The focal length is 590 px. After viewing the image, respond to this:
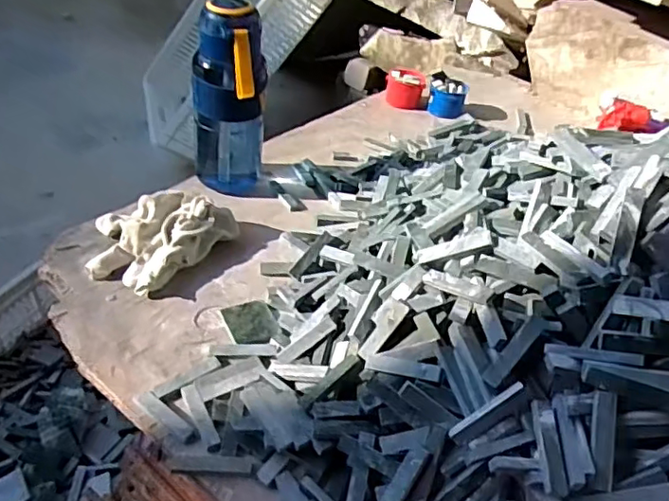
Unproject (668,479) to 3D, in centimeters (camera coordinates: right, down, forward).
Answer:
(21.0, 14.5, 38.0)

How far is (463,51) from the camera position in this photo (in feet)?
3.883

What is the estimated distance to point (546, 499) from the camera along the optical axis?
0.394 metres

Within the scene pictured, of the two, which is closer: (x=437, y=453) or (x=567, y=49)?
(x=437, y=453)

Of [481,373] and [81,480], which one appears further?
[81,480]

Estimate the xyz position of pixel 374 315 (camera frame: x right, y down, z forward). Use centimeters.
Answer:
(3.4, 5.5, 50.0)

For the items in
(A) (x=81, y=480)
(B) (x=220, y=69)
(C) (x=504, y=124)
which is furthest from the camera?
(C) (x=504, y=124)

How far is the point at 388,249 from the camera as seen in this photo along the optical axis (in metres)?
0.572

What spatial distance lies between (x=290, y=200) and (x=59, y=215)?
664mm

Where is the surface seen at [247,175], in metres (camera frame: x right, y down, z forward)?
(-0.104, -0.090, 0.709)

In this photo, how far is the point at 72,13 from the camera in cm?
169.2

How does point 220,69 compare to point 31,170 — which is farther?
point 31,170

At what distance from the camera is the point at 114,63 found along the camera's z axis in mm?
1564

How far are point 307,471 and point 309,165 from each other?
39.8 cm

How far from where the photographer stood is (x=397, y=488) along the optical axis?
421 mm

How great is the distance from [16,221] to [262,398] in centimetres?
84.4

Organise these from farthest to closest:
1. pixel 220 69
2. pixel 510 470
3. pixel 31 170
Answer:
pixel 31 170 > pixel 220 69 > pixel 510 470

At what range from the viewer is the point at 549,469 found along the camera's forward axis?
0.386 m

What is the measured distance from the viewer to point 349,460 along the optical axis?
46.0cm

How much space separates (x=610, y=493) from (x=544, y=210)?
21.0 centimetres

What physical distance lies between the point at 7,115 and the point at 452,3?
955 millimetres

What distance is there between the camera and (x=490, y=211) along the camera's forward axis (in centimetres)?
54.1

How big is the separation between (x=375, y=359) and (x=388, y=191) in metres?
0.250
